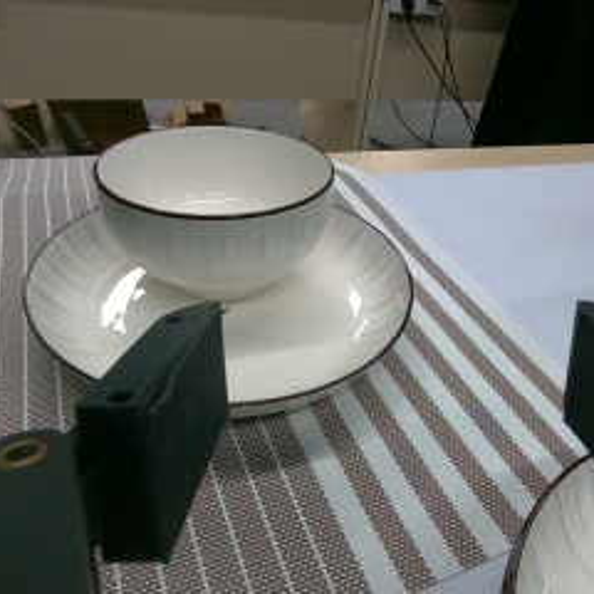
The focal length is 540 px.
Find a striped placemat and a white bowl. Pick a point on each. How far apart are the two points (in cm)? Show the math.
Striped placemat: at (370, 488), depth ~ 21.3 cm
White bowl: at (214, 191), depth ~ 30.8 cm
Difference in the image plane ~ 16.2 cm
Depth difference = 30.8 - 21.3 = 9.5 cm
Total distance = sqrt(difference in the image plane**2 + depth difference**2) = sqrt(16.2**2 + 9.5**2) = 18.8 cm
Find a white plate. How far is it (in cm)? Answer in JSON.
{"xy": [313, 327], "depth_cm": 27.7}
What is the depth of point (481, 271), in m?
0.355
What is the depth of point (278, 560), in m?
0.186
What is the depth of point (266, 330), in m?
0.270
